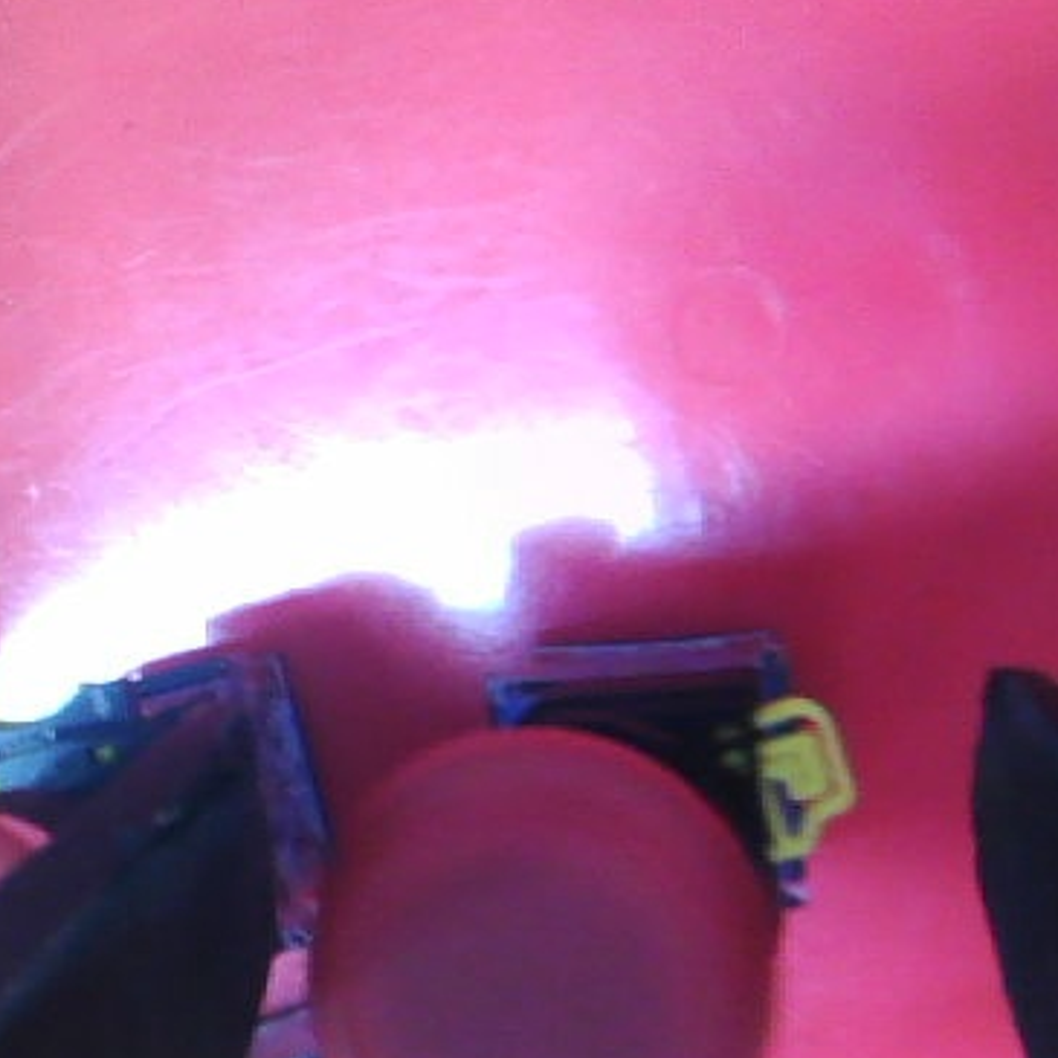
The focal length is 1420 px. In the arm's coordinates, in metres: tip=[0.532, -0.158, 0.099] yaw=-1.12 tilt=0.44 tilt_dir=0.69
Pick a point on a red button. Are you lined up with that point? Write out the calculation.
Red button: at (540, 931)
Where the gripper would land: (642, 801)
Offset right in the picture: about -0.007 m
Offset up in the picture: about -0.009 m
Picture right, in the arm's axes = (cos(yaw), sin(yaw)) = (cos(-1.12), sin(-1.12)) = (0.436, -0.900)
Picture up, in the arm's axes = (-sin(yaw), cos(yaw)) = (0.900, 0.436)
Move = offset right * picture right + offset up * picture up = -0.007 * (0.436, -0.900) + (-0.009) * (0.900, 0.436) = (-0.011, 0.002) m
New position = tip + move = (0.532, -0.158) + (-0.011, 0.002) = (0.521, -0.156) m
Distance to move = sqrt((-0.011)^2 + 0.002^2) = 0.011 m
Lined up (within 0.02 m)? 0.011 < 0.02, so yes
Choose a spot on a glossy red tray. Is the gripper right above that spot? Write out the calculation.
Glossy red tray: at (560, 186)
Where the gripper would land: (642, 801)
Offset right in the picture: about -0.017 m
Offset up in the picture: about 0.067 m
Picture right, in the arm's axes = (cos(yaw), sin(yaw)) = (cos(-1.12), sin(-1.12)) = (0.436, -0.900)
Picture up, in the arm's axes = (-sin(yaw), cos(yaw)) = (0.900, 0.436)
Move = offset right * picture right + offset up * picture up = -0.017 * (0.436, -0.900) + 0.067 * (0.900, 0.436) = (0.053, 0.045) m
New position = tip + move = (0.532, -0.158) + (0.053, 0.045) = (0.585, -0.113) m
Distance to move = sqrt(0.053^2 + 0.045^2) = 0.070 m
Lined up (within 0.02 m)? 0.070 >= 0.02, so no
